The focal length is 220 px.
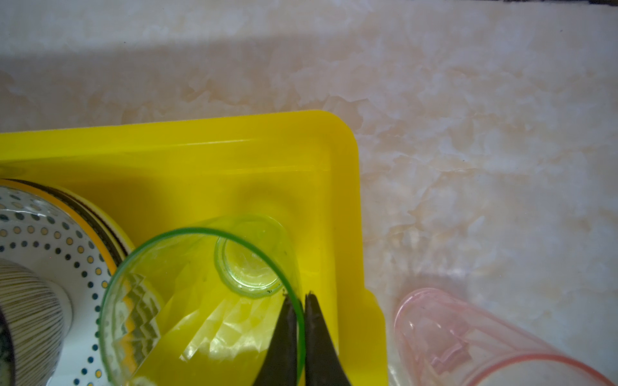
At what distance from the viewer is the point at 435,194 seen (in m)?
0.185

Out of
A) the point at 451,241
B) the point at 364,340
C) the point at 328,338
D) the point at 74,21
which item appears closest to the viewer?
the point at 328,338

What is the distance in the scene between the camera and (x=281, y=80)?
0.196 meters

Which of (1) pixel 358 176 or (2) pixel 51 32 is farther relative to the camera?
(2) pixel 51 32

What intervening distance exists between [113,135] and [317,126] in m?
0.093

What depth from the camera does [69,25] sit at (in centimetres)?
21.0

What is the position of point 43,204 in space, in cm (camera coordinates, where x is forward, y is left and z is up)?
(15.3, 18.0, -1.4)

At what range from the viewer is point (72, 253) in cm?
16.7

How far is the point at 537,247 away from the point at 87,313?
1.178 ft

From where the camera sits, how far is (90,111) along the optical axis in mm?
205

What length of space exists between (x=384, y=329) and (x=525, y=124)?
20.7 centimetres

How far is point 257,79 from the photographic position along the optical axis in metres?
0.197

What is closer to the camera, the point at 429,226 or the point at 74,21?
the point at 429,226

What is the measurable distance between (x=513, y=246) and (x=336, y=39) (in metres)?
0.223

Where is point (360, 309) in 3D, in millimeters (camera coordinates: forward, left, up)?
(91, -25, -50)

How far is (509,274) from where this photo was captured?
0.179 metres

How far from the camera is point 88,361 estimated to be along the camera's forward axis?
16.3cm

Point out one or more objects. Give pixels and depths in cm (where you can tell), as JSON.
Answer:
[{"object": "bin", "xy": [234, 133], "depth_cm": 9.6}, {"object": "green tumbler", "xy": [248, 266]}]
